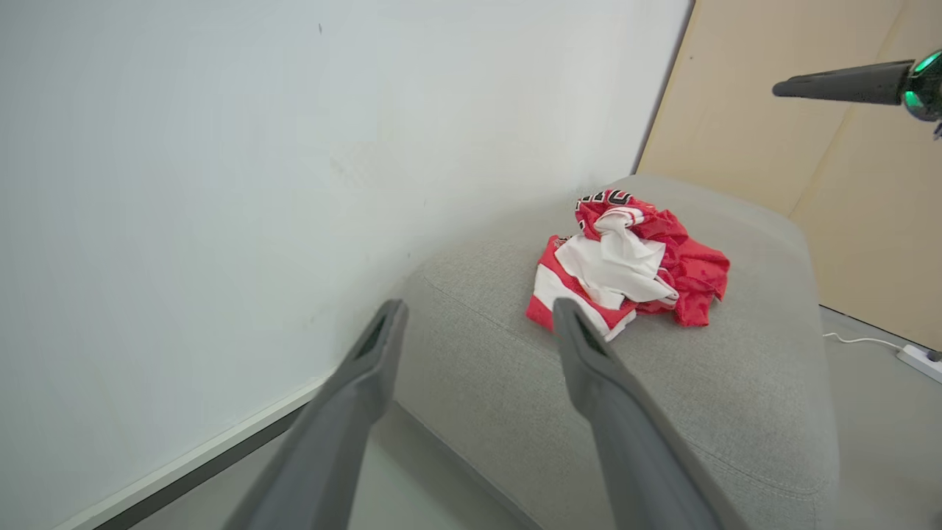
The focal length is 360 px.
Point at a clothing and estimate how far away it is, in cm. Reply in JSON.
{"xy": [629, 267], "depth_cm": 39.2}
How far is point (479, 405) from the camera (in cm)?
44.9
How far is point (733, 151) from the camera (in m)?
1.225
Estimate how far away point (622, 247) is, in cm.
39.6
